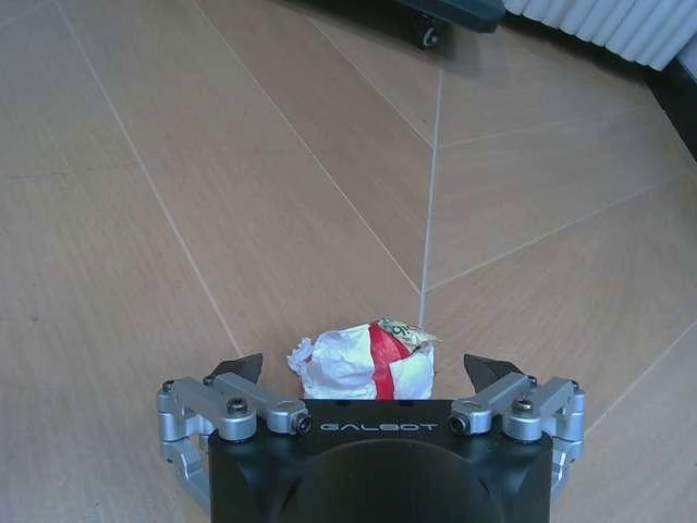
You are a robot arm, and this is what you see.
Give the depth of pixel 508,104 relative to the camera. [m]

The camera is 0.582 metres from pixel 508,104.

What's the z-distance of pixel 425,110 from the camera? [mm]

About 502 millimetres.

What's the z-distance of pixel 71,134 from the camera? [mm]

Maybe 317 millimetres.

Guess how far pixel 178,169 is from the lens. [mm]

328 millimetres from the camera.

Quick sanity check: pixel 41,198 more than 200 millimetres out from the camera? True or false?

true

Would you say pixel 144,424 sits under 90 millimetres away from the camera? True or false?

false

